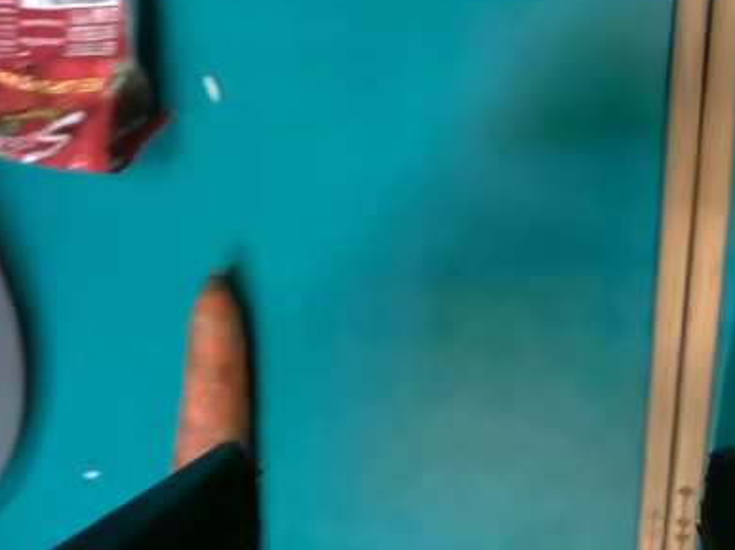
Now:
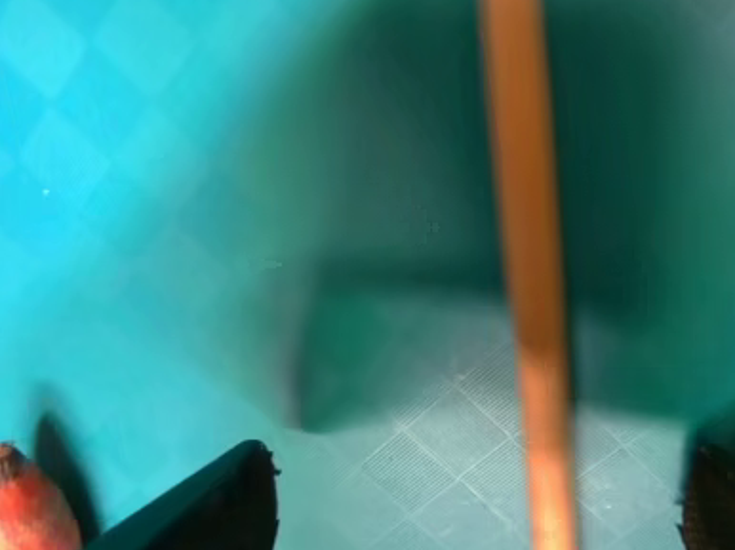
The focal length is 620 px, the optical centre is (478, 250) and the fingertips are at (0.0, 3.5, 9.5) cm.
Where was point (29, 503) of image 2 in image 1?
[225, 311]
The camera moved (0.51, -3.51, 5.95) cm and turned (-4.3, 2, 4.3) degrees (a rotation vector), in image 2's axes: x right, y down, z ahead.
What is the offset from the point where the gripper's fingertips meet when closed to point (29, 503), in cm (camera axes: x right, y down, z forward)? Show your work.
Same point in image 1: (225, 311)
Lens distortion: small
Without the rotation = (225, 311) rotated by (4.3, -2, -4.3) degrees = (205, 285)
Shift in y = 285 − 503 = -218 px
Pixels from centre = 285 − 250 = 35 px
Depth = (focal length × move down − pixels from centre × move ahead) ÷ shift = (620 × (-3.51) − 35 × 5.95) ÷ (-218) = (-2176.2 − 208.25) ÷ (-218) = -2384.45 ÷ (-218) = 10.9 cm
Right of the camera = (x − centre x) × depth ÷ focal length = (29 − 478) × 10.9 ÷ 620 = -7.9 cm
Down from the camera = (y − centre y) × depth ÷ focal length = (503 − 250) × 10.9 ÷ 620 = 4.4 cm
From the fingertips = (right, down, depth) − fingertips = (-7.9, 4.4, 10.9) − (0.0, 3.5, 9.5) = (-7.9, 0.9, 1.4) cm
Would the fingertips close on that exact spot? no
